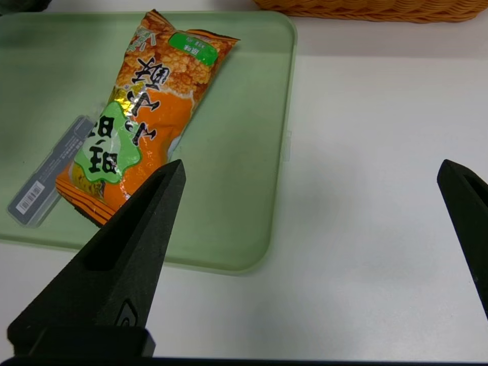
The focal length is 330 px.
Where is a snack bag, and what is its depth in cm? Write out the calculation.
Pixel: (174, 57)
Edges: (83, 213), (189, 30)
Span in the image = √((189 - 83)² + (213 - 30)²) = 211 px
Real span ≈ 20.1 cm
Depth = focal length × real span / span in the image = 330 × 20.1 / 211 = 31.4 cm
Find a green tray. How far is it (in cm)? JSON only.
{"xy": [49, 60], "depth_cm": 38.8}
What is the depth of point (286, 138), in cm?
32.4
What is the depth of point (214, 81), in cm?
34.9
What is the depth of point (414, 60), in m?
0.32
